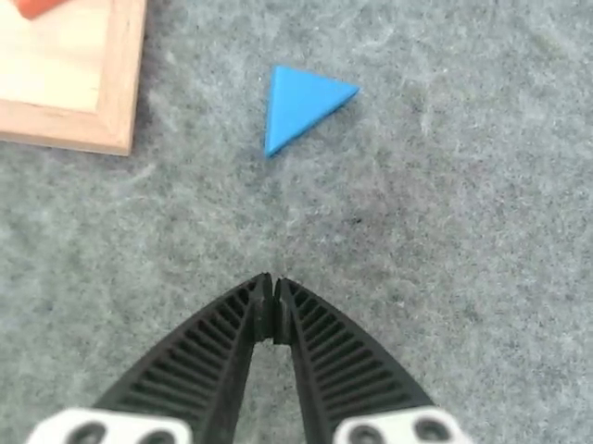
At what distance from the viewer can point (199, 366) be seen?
0.092 m

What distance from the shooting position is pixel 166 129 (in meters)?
0.152

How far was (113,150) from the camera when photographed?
138 millimetres

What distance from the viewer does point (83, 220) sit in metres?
0.139

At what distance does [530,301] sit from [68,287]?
0.190m

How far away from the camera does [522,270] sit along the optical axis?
0.637 feet

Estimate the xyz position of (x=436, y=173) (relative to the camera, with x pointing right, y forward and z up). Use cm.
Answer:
(6.3, 18.5, 1.9)

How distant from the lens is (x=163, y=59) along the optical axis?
15.5cm

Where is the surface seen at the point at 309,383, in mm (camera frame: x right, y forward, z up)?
(3, 90, -35)

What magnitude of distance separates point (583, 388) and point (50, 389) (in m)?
0.222

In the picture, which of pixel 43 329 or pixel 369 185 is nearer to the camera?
pixel 43 329

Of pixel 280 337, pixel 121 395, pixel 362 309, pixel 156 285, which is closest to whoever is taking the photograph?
pixel 121 395

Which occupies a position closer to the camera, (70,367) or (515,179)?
(70,367)

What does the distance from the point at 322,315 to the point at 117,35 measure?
11.5 centimetres

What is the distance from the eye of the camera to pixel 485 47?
204mm

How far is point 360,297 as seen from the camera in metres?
0.167

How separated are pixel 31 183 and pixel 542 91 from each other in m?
0.230

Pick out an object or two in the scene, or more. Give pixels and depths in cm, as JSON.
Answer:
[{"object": "light blue triangle", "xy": [298, 104], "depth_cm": 16.2}]
